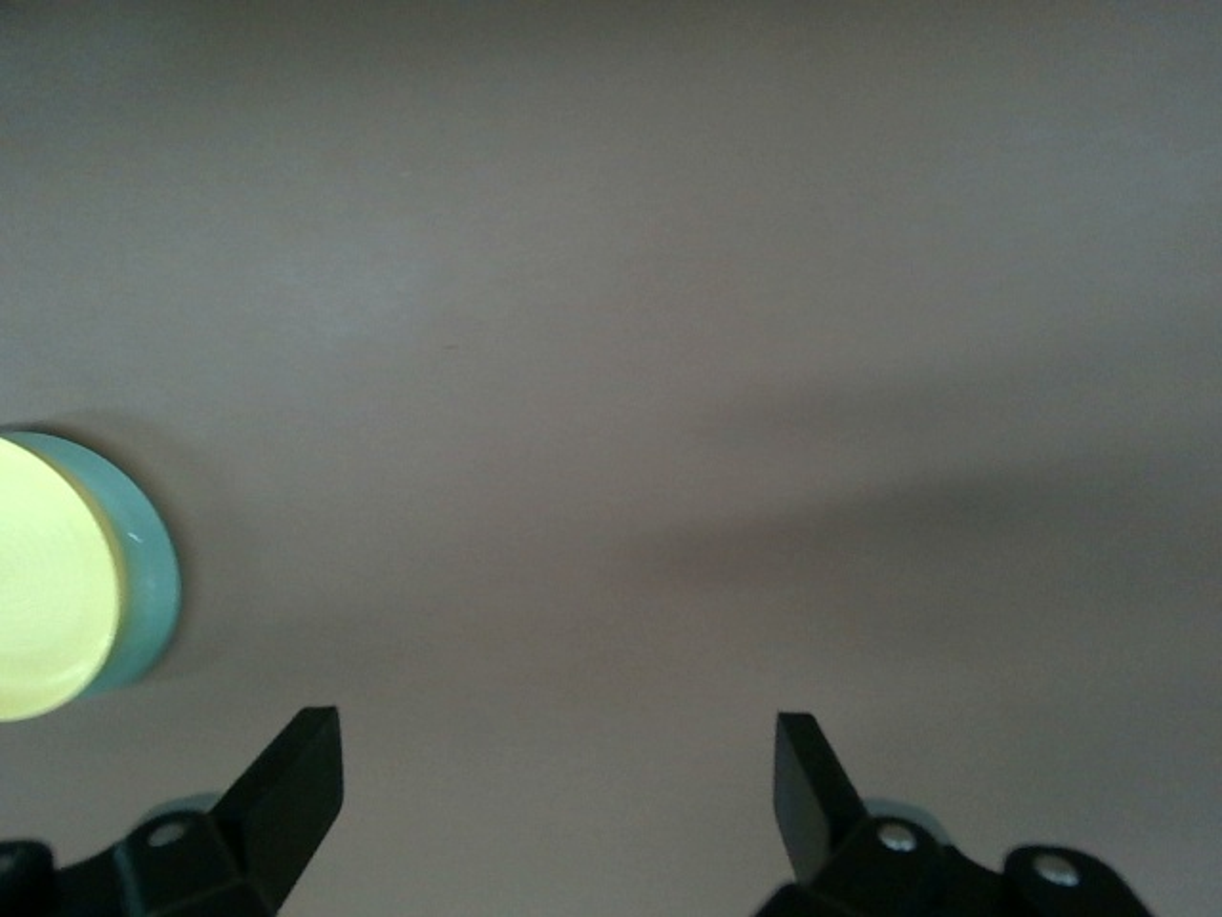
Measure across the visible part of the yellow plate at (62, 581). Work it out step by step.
Real size ~ 13.9 cm
Edges: (61, 476), (61, 703)
Size in the image = 703 - 476 = 227 px
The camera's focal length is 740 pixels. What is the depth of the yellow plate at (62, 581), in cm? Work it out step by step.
Distance = focal length * real size / size in the image = 740 * 13.9 / 227 = 45.3 cm
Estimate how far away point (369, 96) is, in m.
0.423
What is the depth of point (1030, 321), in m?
0.424
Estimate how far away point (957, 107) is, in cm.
40.7
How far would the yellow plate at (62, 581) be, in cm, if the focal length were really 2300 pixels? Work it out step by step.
Distance = focal length * real size / size in the image = 2300 * 13.9 / 227 = 140.8 cm
